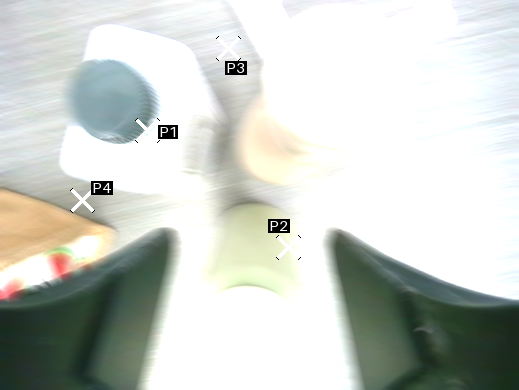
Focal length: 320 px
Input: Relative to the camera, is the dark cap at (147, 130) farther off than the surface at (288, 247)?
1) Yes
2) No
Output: 2
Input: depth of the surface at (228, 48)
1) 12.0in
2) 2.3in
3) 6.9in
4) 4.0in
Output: 1
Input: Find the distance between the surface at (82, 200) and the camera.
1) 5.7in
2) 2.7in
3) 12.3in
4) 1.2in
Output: 3
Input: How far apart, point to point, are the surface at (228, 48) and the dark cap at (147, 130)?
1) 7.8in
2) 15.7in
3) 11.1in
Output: 1
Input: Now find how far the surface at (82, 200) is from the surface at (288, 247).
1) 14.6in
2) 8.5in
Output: 2
